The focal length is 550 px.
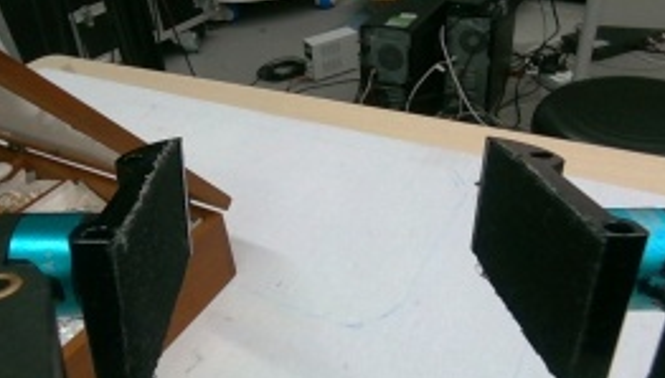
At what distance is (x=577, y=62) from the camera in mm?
1714

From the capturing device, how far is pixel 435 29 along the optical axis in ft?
5.687

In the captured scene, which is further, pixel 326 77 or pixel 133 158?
pixel 326 77

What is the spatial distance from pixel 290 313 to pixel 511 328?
0.125m

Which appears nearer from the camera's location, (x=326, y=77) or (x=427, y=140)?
(x=427, y=140)

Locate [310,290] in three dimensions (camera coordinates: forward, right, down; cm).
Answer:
(34.4, -1.4, 6.4)

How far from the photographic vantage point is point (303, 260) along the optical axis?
1.201 feet

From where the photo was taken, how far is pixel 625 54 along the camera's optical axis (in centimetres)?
215.2

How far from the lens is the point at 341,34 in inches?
84.47

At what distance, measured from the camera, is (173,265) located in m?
0.095

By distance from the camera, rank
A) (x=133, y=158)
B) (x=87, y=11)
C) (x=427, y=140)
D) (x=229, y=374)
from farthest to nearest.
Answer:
1. (x=87, y=11)
2. (x=427, y=140)
3. (x=229, y=374)
4. (x=133, y=158)

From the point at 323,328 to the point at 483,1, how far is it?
163.5cm

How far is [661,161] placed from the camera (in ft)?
1.486

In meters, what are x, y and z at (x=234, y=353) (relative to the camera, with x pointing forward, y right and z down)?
(0.307, -0.056, 0.094)

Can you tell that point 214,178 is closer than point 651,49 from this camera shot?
Yes

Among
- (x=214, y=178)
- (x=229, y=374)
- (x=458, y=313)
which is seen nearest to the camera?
(x=229, y=374)

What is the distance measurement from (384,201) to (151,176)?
13.03 inches

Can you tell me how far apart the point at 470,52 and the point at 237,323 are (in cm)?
158.5

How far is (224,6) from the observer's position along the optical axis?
2800 mm

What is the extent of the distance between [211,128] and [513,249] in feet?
1.516

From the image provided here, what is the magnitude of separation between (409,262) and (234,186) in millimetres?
162

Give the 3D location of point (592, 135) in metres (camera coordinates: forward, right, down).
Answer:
(0.885, 0.399, -0.081)

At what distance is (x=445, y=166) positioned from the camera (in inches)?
17.48
